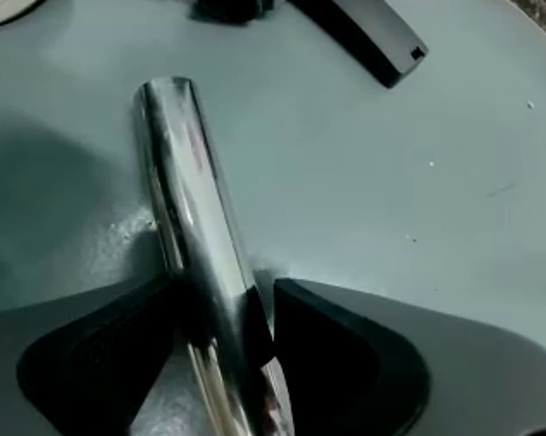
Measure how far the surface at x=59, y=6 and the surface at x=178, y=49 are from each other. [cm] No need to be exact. 12 cm.
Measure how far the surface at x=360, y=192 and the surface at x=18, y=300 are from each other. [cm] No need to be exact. 19 cm.
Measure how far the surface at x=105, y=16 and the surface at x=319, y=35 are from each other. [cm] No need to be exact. 15 cm.
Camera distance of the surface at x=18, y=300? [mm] 95 mm.
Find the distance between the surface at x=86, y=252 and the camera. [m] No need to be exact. 0.11 m.
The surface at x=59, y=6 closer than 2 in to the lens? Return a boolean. False
